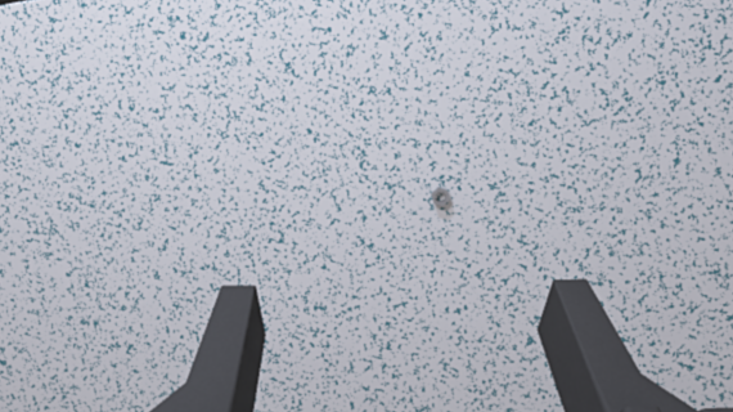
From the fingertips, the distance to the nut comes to 10.8 inches.
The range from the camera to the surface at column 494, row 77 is 15.2 inches.
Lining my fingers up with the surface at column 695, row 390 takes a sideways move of 9.8 inches to the right.
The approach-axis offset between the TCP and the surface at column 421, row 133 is 9.8 inches.
